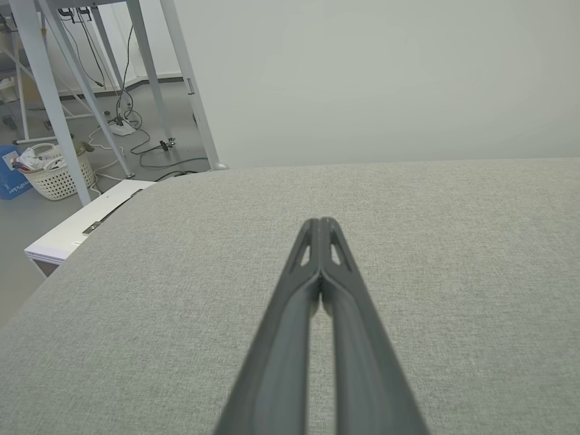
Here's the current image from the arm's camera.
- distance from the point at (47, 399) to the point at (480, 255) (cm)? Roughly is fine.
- I'd say 38 centimeters.
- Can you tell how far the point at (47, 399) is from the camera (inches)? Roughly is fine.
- Looks like 9 inches.
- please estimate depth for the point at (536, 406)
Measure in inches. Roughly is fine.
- Depth: 7 inches.
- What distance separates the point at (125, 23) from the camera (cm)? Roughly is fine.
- The depth is 241 centimeters.
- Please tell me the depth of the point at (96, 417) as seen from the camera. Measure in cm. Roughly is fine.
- It's about 21 centimeters away.
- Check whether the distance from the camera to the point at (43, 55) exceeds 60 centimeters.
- Yes
